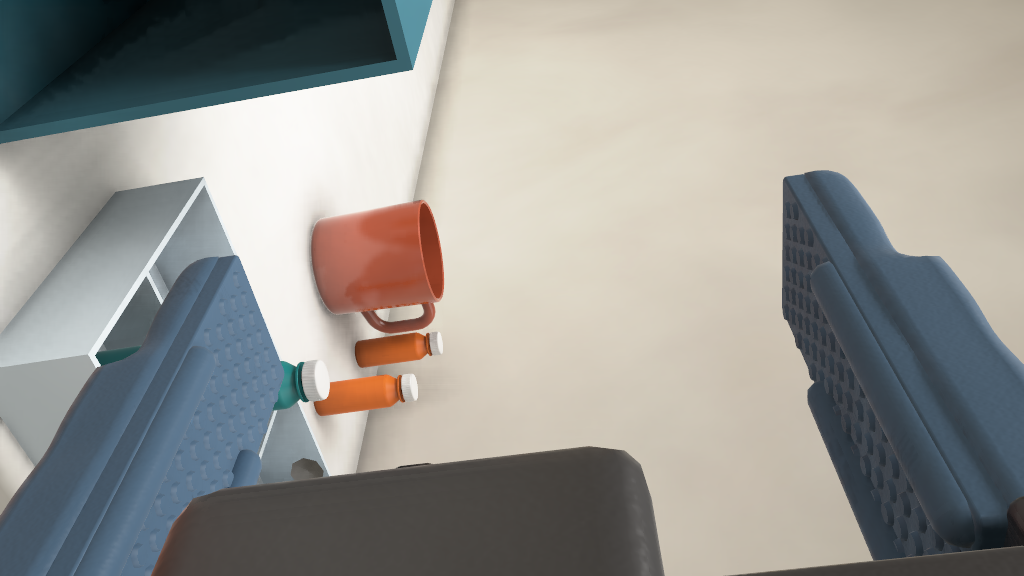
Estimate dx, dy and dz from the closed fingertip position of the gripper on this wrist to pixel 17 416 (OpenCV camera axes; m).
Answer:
(-0.194, 0.052, 0.184)

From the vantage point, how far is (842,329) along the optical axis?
0.371 ft

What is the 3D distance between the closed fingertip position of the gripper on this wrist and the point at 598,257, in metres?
0.83

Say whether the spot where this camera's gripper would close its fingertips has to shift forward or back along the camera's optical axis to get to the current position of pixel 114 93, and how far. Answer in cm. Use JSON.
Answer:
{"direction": "forward", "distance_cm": 20.8}

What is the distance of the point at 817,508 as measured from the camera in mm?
646

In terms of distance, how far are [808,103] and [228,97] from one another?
1.02 m

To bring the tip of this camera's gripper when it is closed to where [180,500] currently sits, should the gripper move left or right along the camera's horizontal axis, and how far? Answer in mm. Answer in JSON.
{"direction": "left", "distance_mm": 47}

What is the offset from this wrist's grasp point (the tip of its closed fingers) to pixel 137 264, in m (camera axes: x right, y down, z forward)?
(-0.162, -0.009, 0.218)

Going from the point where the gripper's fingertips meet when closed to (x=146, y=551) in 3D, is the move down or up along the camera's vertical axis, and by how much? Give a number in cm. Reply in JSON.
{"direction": "down", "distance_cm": 3.5}

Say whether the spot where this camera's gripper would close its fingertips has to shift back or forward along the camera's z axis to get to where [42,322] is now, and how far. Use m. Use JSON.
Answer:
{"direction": "forward", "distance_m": 0.192}

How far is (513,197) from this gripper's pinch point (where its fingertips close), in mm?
981

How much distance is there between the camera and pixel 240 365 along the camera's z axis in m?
0.15

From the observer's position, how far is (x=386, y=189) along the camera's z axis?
3.399 feet

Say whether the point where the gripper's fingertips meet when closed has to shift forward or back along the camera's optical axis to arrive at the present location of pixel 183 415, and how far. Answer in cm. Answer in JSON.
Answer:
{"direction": "back", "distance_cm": 3.7}

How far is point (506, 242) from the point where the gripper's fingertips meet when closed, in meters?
0.89

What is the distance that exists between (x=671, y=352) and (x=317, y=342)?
1.074 feet

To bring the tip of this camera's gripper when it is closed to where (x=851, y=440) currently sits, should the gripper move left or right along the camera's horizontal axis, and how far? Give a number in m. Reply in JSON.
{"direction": "right", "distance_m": 0.048}

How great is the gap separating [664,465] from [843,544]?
14.8cm

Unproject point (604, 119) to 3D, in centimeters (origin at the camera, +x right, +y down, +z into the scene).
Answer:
(13.6, -24.7, 127.8)

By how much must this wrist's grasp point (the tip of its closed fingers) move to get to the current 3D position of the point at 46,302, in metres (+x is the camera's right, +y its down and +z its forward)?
(-0.195, 0.007, 0.205)
